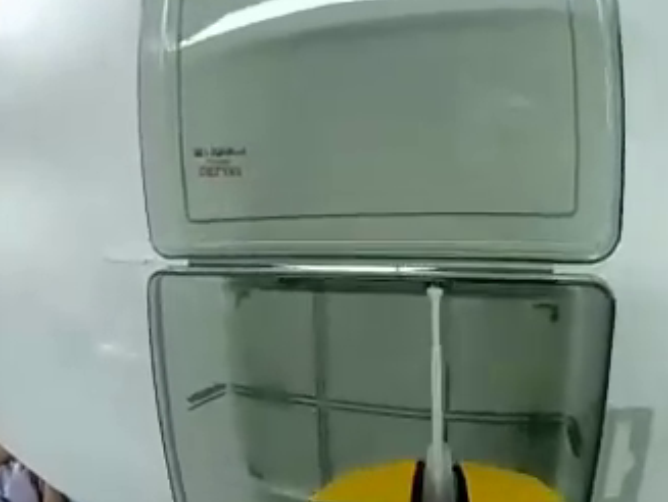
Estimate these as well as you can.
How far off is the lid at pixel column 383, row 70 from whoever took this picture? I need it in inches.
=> Its depth is about 4.9 inches.
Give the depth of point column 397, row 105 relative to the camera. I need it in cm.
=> Around 12.6 centimetres.
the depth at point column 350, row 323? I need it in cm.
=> Close to 17.6 centimetres.
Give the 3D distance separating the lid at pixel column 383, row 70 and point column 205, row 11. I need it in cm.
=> They're about 7.4 centimetres apart.
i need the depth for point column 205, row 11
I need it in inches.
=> Depth: 5.4 inches.
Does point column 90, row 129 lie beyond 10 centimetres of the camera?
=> yes
